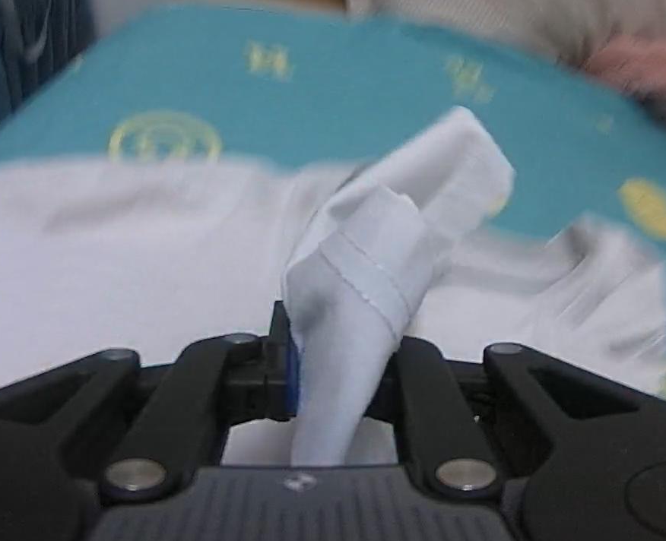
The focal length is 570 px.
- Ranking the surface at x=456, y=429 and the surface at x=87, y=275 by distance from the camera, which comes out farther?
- The surface at x=87, y=275.
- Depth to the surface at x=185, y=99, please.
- 41.2 centimeters.
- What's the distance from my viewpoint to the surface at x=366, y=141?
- 40.9 centimeters.
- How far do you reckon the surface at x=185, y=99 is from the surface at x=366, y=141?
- 14.4 centimeters.
